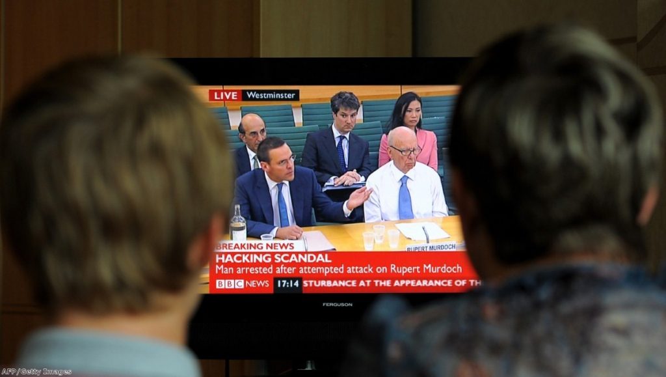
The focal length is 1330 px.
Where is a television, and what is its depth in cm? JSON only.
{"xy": [309, 303], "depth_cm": 252.8}
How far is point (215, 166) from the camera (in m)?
1.415
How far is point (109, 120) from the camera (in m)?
1.387
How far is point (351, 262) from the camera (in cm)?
251.3
